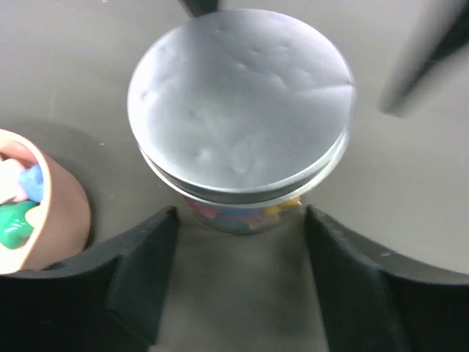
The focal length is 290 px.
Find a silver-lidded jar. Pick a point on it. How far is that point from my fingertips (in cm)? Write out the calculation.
Where the fingertips would meet: pixel (240, 213), depth: about 14.9 cm
Silver-lidded jar: pixel (242, 98), depth: about 9.8 cm
Forward = object depth - fingertip depth = 9.8 - 14.9 = -5.1 cm
Right of the fingertips: about 0.0 cm
Down from the fingertips: about -4.6 cm
Total distance = sqrt(forward^2 + right^2 + down^2) = sqrt((-5.1)^2 + 0.0^2 + (-4.6)^2) = 6.9 cm
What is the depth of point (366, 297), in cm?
7.5
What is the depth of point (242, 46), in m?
0.107
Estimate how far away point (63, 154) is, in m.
0.168
